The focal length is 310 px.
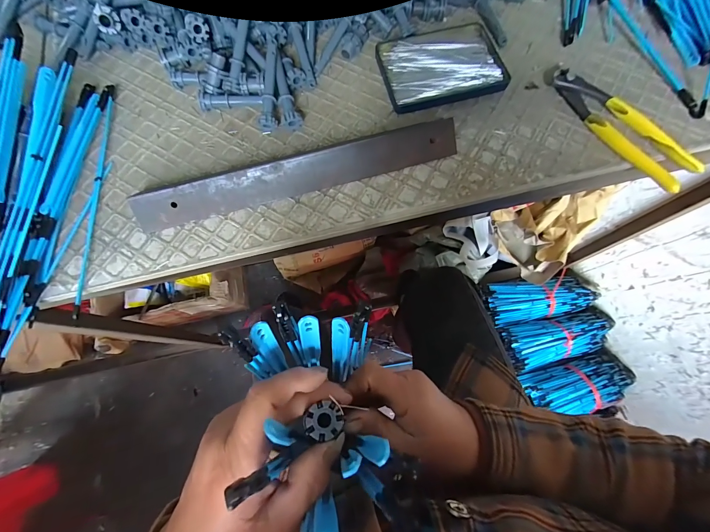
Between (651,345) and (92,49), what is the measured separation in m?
1.179

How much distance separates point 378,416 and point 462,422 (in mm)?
65

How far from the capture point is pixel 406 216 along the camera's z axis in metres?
0.305

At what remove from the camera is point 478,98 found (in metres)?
0.343

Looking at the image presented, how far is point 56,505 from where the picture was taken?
865 millimetres

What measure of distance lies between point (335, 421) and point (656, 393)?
973 mm

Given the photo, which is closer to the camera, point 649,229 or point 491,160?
point 491,160

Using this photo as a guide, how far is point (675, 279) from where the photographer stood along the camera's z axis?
662 millimetres

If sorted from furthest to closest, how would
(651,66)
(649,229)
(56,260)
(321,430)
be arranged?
(649,229), (651,66), (56,260), (321,430)

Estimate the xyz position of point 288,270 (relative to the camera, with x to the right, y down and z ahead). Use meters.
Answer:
(-0.218, 0.015, 1.019)

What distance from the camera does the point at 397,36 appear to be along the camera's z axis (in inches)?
14.16

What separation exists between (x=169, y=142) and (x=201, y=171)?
54 mm

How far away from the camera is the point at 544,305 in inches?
33.10

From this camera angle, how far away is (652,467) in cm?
22.9

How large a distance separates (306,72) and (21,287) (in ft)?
1.111

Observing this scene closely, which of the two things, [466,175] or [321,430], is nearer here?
[321,430]

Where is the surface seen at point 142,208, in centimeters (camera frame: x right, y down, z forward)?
(-19.8, -5.4, 29.1)

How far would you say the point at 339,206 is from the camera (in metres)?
0.308

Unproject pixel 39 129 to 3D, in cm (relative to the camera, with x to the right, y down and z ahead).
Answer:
(-29.6, -12.9, 29.2)

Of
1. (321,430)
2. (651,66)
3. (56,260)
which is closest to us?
(321,430)

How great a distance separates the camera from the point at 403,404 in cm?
21.9

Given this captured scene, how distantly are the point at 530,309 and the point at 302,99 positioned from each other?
0.785 m

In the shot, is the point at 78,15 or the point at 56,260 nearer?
the point at 56,260
